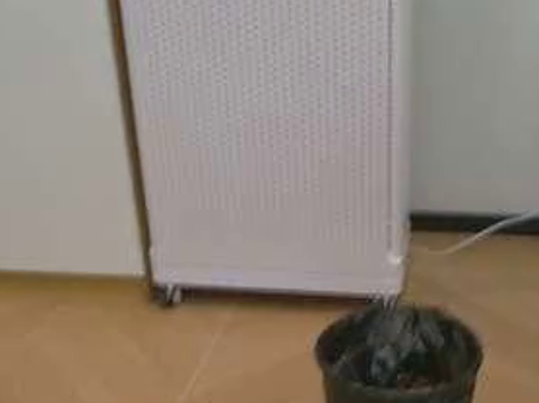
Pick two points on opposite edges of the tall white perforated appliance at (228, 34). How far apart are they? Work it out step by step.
True size ≈ 55.7 cm
Edge pixels: (126, 34), (408, 34)
Size in the image = 408 − 126 = 282 px
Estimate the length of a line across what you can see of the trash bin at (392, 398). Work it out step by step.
True size ≈ 20.1 cm
Edge pixels: (326, 398), (472, 398)
Size in the image = 472 − 326 = 146 px
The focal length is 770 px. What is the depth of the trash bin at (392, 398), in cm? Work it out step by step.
Distance = focal length × true size ÷ size in the image = 770 × 20.1 ÷ 146 = 106.0 cm
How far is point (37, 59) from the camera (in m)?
1.559
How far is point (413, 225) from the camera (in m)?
2.118
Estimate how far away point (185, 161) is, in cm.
161.8
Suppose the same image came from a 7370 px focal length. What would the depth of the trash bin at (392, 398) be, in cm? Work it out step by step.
Distance = focal length × true size ÷ size in the image = 7370 × 20.1 ÷ 146 = 1014.6 cm
